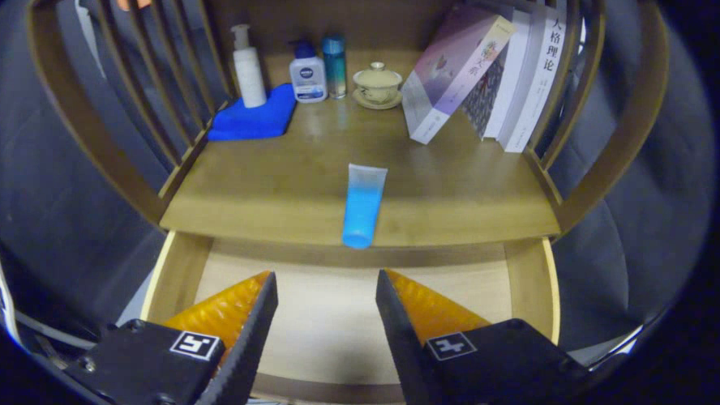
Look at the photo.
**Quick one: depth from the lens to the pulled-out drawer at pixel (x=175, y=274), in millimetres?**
284 mm

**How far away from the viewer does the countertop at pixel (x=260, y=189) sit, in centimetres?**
32.1 cm

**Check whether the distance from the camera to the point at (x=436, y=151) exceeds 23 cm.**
yes

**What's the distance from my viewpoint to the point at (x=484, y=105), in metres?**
0.347 m

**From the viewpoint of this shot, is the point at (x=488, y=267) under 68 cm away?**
yes

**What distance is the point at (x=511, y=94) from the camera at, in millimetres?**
293 mm

